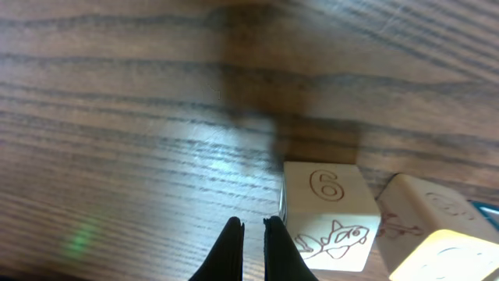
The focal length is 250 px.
If the cream cube @ [437, 240] were picked up and set down at the reddish-brown drawing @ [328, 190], it would have traveled across the image to the left.
Looking at the image, the cream cube @ [437, 240] is positioned relative to the reddish-brown drawing in this vertical direction: down.
